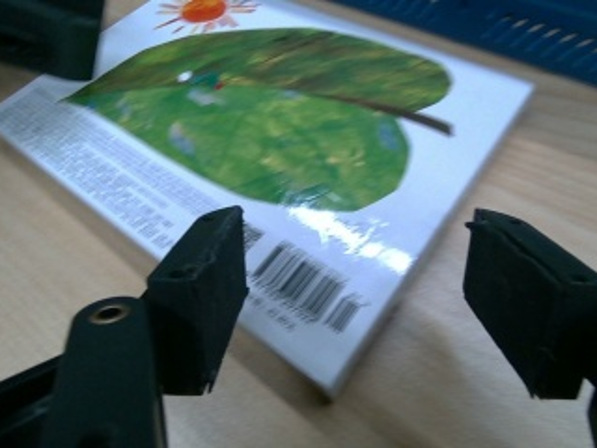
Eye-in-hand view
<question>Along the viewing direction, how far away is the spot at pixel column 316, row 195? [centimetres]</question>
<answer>12.7</answer>
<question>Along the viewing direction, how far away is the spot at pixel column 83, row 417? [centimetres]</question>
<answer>4.9</answer>
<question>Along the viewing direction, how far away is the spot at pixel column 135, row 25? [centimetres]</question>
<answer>20.2</answer>
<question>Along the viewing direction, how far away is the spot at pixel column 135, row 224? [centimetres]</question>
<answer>14.1</answer>
